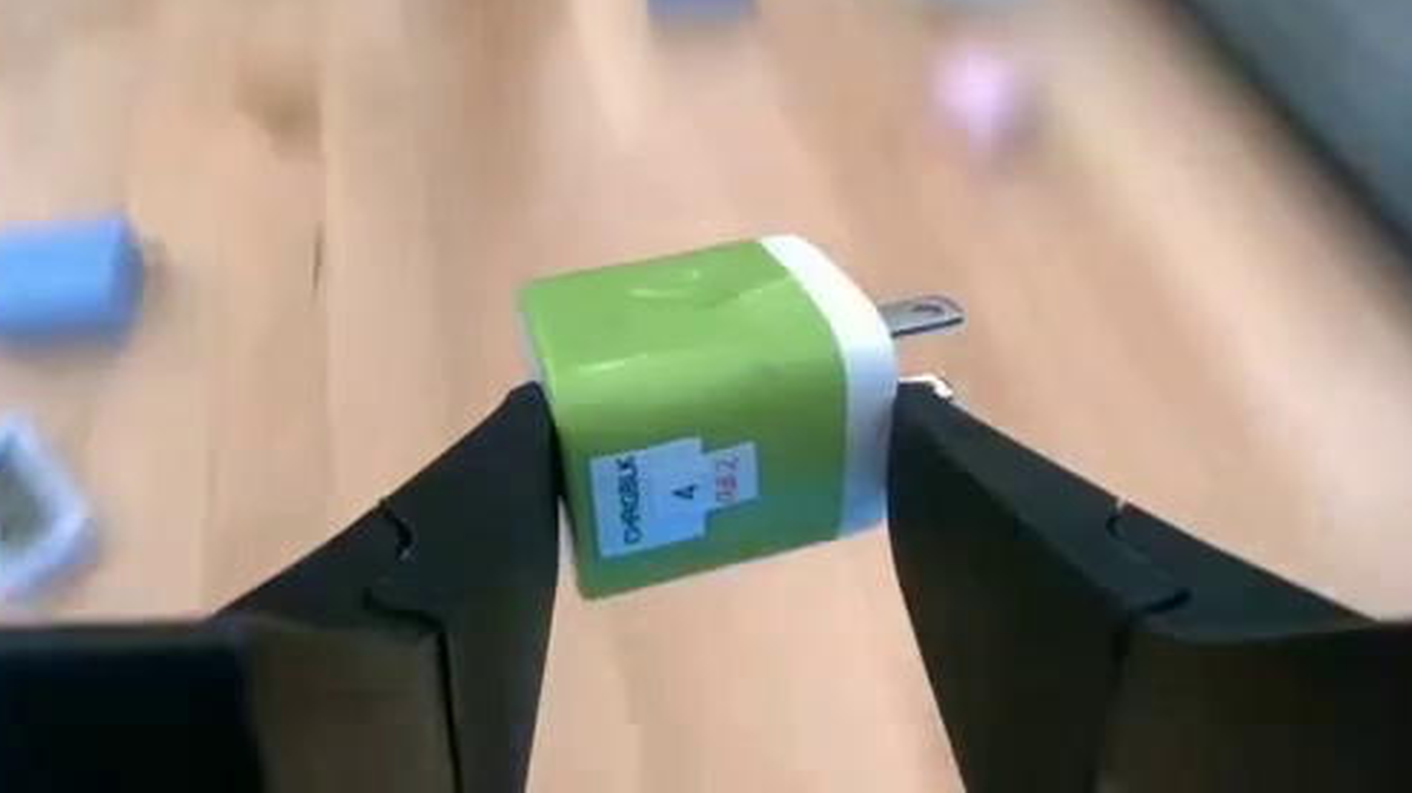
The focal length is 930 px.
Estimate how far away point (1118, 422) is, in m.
0.382
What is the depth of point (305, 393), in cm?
38.1
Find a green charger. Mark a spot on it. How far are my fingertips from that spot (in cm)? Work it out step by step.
Where the fingertips would meet: at (734, 433), depth: about 10.9 cm
Green charger: at (720, 430), depth: about 9.7 cm
Forward = object depth - fingertip depth = 9.7 - 10.9 = -1.2 cm
Right of the fingertips: about -0.3 cm
Down from the fingertips: about -0.2 cm
Total distance = sqrt(forward^2 + right^2 + down^2) = sqrt((-1.2)^2 + (-0.3)^2 + (-0.2)^2) = 1.3 cm
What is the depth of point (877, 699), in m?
0.316
